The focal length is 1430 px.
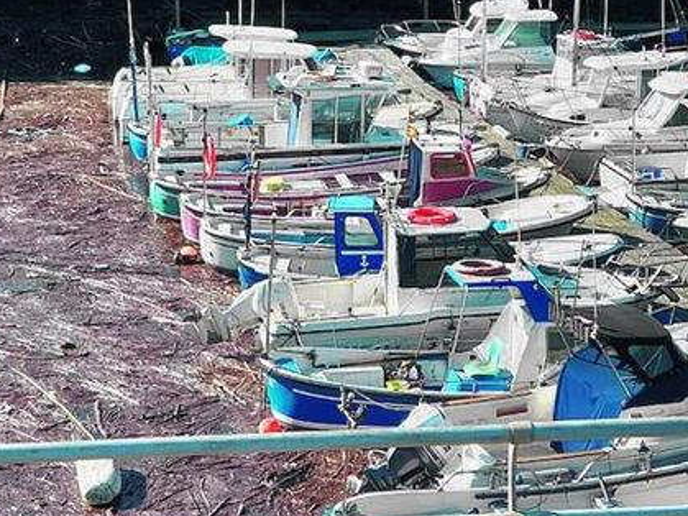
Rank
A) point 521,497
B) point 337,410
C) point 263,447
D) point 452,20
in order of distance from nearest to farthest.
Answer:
point 263,447 < point 521,497 < point 337,410 < point 452,20

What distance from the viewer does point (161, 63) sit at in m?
30.9

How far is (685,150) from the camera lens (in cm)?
2056

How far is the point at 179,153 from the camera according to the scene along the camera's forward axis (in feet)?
66.9

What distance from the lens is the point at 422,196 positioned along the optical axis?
1798cm

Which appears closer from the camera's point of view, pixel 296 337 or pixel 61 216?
pixel 296 337

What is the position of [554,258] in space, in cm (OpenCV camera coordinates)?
(237, 1, 1622)

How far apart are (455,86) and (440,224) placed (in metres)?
12.5

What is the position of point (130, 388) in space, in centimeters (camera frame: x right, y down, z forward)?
(-222, 135, 1486)

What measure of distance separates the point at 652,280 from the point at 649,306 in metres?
0.44

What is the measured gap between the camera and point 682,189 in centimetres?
1915

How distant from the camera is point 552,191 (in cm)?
1959

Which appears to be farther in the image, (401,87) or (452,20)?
(452,20)

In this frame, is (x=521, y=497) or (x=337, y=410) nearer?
(x=521, y=497)

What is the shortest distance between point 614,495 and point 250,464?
12.6 feet

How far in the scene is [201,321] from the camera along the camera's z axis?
575 inches

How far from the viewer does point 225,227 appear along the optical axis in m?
18.1

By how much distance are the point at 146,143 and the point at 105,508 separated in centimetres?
1093

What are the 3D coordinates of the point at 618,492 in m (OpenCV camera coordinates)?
(1.99, 1.70, 10.42)

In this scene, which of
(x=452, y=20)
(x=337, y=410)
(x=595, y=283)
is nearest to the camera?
(x=337, y=410)

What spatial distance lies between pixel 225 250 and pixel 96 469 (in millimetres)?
5882

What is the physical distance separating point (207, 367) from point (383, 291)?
2.18m

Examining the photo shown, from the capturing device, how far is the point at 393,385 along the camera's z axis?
514 inches
